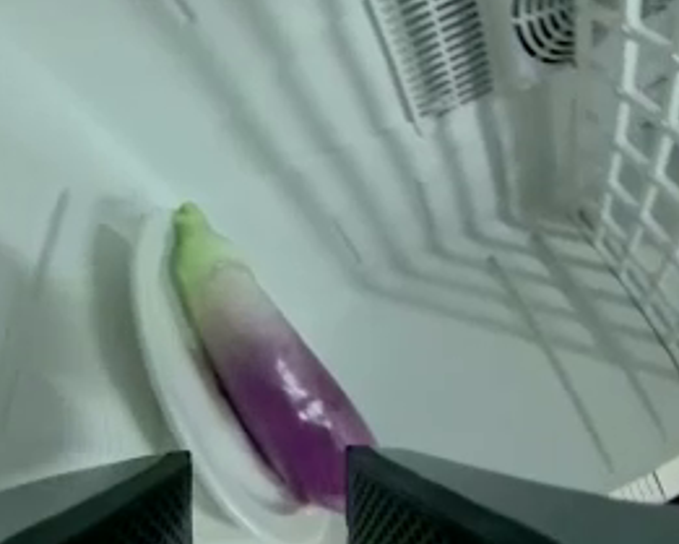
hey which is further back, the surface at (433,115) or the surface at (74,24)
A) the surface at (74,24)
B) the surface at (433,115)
B
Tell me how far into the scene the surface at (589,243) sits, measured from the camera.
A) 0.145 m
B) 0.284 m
B
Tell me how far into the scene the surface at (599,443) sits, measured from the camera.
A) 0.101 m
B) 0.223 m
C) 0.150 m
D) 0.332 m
B
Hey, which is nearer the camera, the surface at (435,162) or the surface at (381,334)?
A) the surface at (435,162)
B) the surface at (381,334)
A
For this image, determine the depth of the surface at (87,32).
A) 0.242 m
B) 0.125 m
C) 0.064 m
B
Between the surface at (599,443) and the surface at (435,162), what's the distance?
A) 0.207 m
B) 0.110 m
A
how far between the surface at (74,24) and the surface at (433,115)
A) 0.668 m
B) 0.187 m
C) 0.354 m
B
